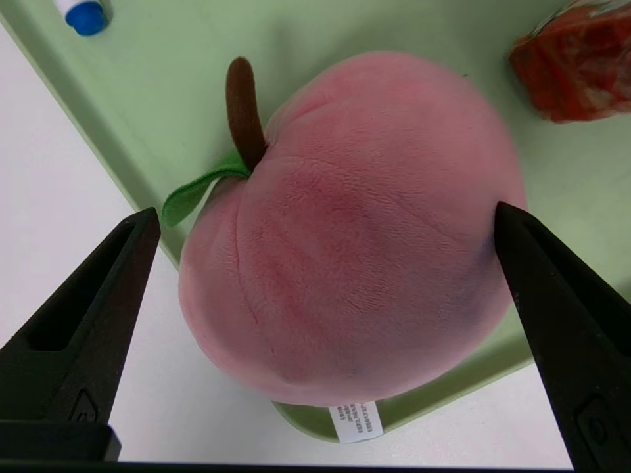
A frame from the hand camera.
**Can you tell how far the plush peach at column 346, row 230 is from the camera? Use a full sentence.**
The distance between the camera and the plush peach at column 346, row 230 comes out to 112 millimeters.

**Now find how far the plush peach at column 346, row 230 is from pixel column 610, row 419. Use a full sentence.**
Taking depth into account, pixel column 610, row 419 and the plush peach at column 346, row 230 are 64 millimeters apart.

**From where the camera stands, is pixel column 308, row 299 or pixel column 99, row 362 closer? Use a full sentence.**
Depth-wise, of pixel column 308, row 299 and pixel column 99, row 362, the nearer is pixel column 99, row 362.

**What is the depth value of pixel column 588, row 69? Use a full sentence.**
Pixel column 588, row 69 lies at roughly 122 millimeters from the camera.

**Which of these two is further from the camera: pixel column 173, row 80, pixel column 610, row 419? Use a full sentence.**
Of pixel column 173, row 80 and pixel column 610, row 419, the camera is farther from pixel column 173, row 80.

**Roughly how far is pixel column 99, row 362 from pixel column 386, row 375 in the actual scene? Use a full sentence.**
Pixel column 99, row 362 and pixel column 386, row 375 sit about 78 millimeters from each other.

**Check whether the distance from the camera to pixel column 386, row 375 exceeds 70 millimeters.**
Yes.

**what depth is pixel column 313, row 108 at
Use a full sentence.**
Pixel column 313, row 108 lies at roughly 117 millimeters from the camera.

